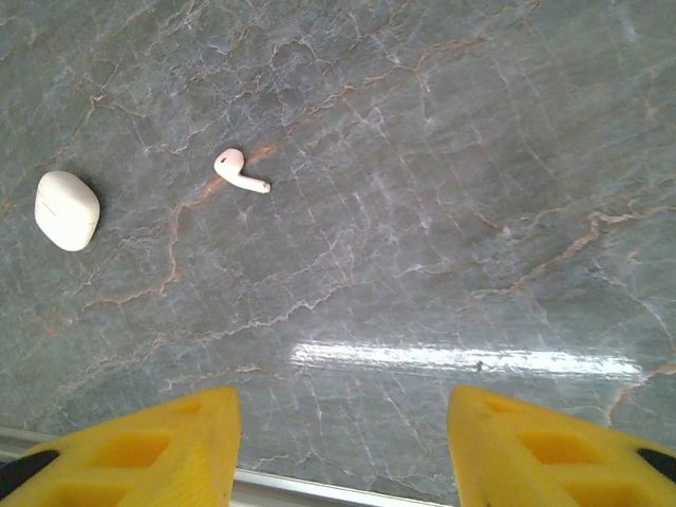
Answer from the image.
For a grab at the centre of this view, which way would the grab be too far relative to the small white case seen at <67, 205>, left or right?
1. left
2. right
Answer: 2
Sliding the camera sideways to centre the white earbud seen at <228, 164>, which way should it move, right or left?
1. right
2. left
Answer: 2
